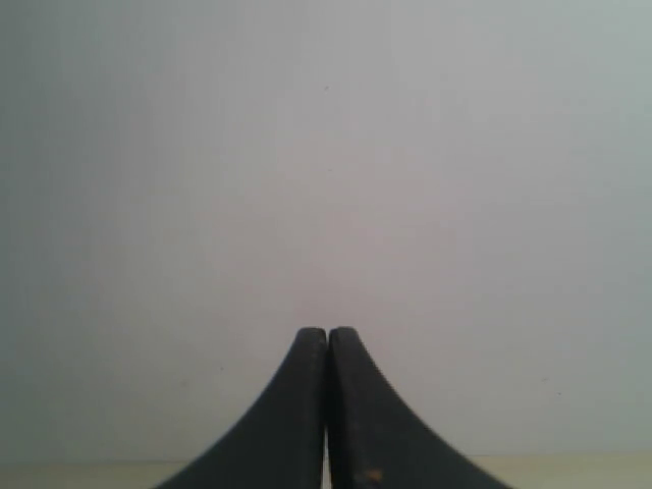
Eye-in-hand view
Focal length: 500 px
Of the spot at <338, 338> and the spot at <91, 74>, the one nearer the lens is the spot at <338, 338>.
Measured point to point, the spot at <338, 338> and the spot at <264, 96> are 58.2cm apart.
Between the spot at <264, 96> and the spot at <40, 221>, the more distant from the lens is the spot at <40, 221>.
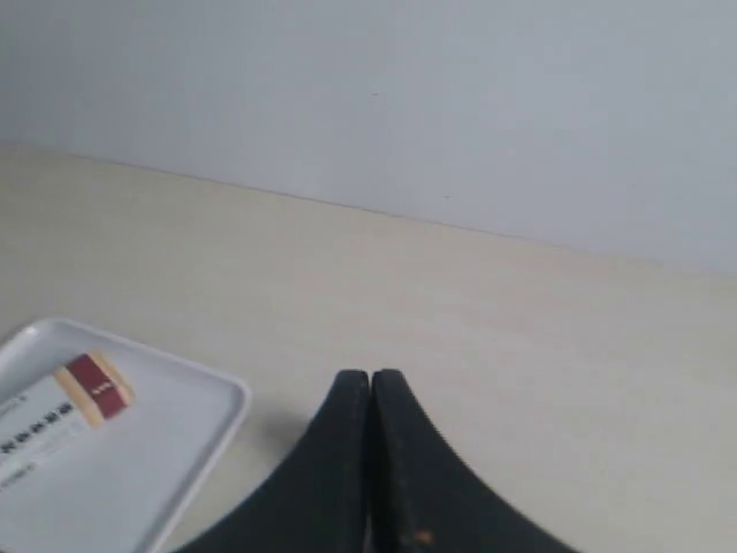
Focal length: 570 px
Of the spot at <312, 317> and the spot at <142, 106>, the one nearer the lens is the spot at <312, 317>.
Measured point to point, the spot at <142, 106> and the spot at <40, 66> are 13.7cm apart.
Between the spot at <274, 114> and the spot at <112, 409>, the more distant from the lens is the spot at <274, 114>.
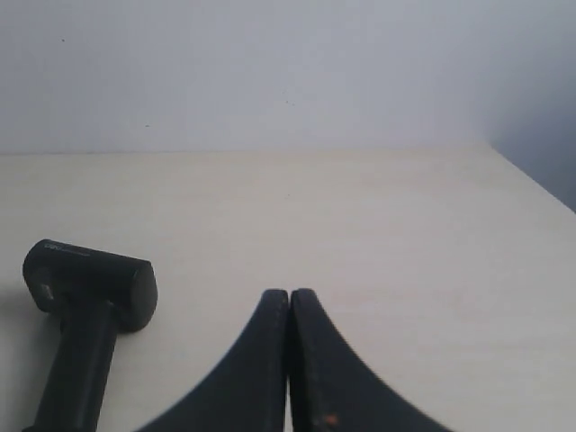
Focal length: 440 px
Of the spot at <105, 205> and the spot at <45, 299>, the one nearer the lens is the spot at <45, 299>.
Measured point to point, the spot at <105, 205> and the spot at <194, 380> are 28.8cm apart.
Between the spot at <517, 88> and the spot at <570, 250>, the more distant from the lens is the spot at <517, 88>.
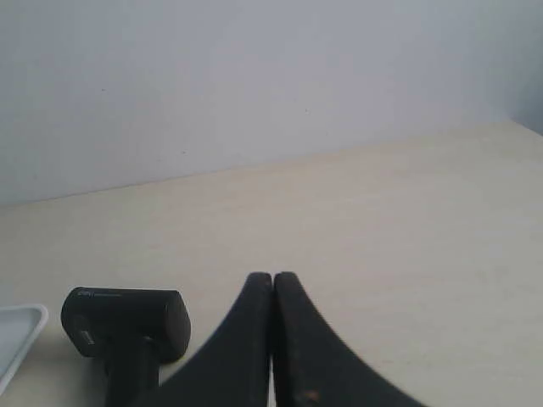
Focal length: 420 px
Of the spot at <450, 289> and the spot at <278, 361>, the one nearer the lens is the spot at <278, 361>.
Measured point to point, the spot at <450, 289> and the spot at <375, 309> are 7.4cm apart.
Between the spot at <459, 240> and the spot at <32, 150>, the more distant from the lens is the spot at <32, 150>.
